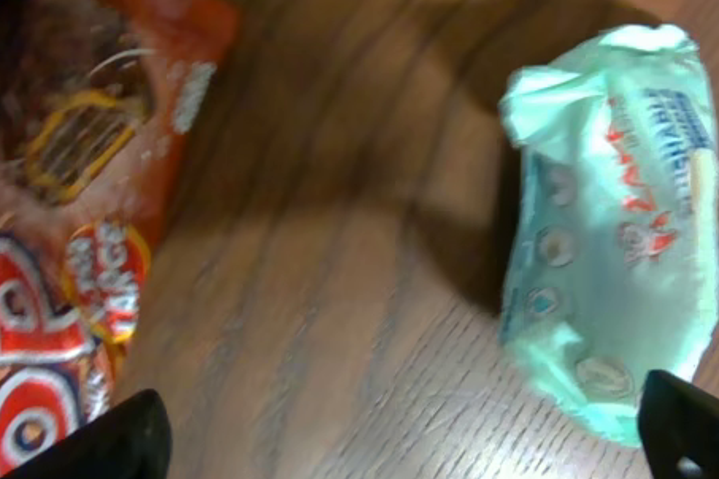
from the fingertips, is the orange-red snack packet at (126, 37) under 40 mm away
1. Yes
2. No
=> 2
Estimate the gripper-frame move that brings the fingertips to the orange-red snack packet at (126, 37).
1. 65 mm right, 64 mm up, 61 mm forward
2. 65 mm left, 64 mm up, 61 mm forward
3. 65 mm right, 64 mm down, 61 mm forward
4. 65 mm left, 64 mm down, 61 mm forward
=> 2
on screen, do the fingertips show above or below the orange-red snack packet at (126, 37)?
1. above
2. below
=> 2
